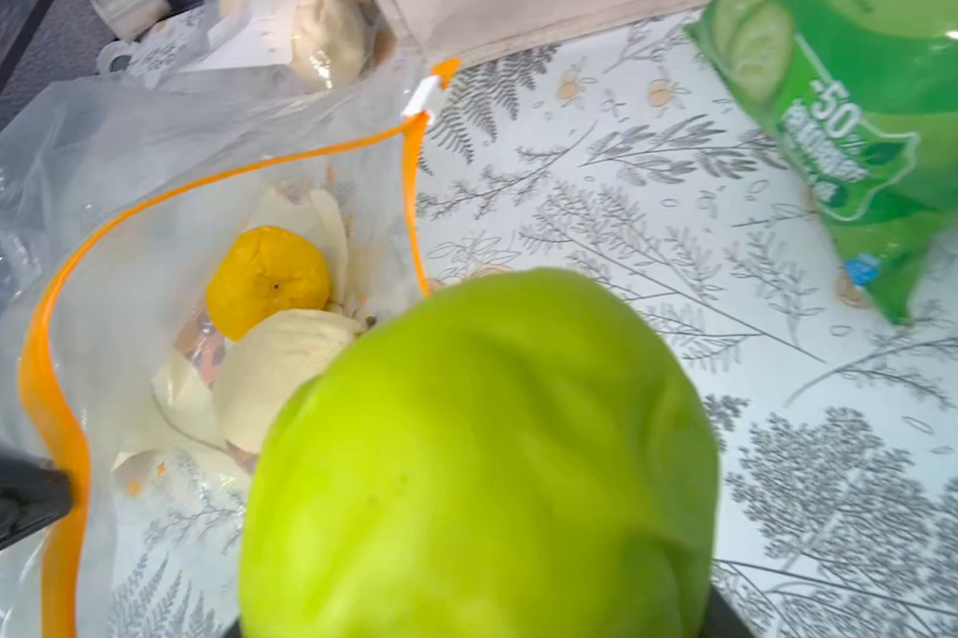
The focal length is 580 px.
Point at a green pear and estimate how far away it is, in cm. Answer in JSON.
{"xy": [484, 502], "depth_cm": 6.3}
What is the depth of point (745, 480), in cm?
22.3
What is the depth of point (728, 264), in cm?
25.9
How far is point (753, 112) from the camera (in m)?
0.25
